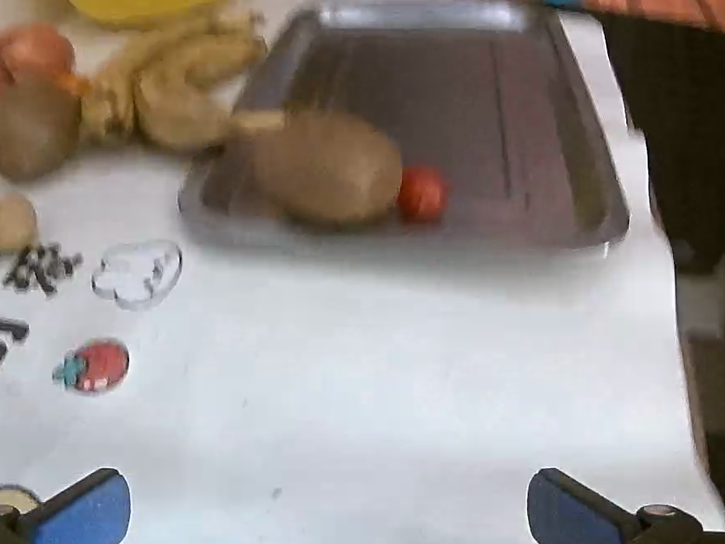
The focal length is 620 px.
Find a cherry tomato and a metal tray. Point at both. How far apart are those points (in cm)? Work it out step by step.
Cherry tomato: at (424, 190), depth ≈ 25.6 cm
Metal tray: at (479, 90), depth ≈ 35.5 cm
Difference across the image ≈ 10.3 cm
Depth difference = 35.5 - 25.6 = 9.9 cm
Total distance = √(difference across the image² + depth difference²) = √(10.3² + 9.9²) = 14.3 cm
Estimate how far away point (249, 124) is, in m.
0.289
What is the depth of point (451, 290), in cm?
24.6
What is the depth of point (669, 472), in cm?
18.7
